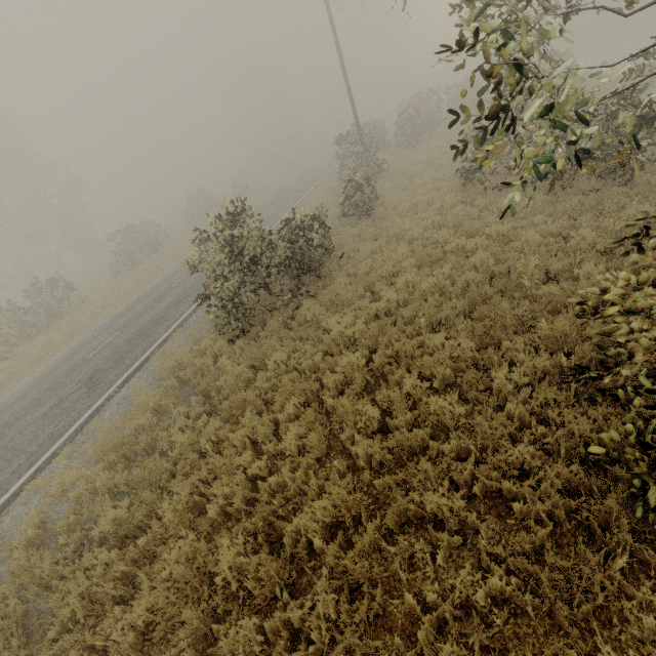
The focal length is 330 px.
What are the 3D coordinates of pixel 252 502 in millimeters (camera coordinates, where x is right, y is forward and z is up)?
(-1267, 5516, -2939)

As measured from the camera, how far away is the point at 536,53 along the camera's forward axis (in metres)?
2.87

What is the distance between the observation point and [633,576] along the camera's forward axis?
10.6ft

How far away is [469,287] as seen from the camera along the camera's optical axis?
784cm

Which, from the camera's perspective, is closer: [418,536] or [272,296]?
[418,536]

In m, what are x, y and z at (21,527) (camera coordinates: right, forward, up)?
(-5.94, 6.35, -3.86)

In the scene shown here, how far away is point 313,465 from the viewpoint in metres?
5.59

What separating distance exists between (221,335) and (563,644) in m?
9.25

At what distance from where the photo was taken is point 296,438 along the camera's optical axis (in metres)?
5.96

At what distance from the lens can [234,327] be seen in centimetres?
928

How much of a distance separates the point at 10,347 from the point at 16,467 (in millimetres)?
16616

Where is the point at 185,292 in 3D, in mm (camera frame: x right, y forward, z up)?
(-6944, 15930, 1717)

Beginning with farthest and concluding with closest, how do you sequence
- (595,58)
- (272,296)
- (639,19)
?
(639,19)
(595,58)
(272,296)

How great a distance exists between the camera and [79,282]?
34.3 meters

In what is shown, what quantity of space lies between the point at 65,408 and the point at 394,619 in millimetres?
11122

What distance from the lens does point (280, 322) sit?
985 centimetres

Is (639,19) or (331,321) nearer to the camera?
(331,321)

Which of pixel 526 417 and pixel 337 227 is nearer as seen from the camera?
pixel 526 417

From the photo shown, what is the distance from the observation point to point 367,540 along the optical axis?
13.4 ft

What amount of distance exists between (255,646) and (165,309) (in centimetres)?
1368

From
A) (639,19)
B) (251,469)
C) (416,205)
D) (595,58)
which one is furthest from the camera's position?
(639,19)
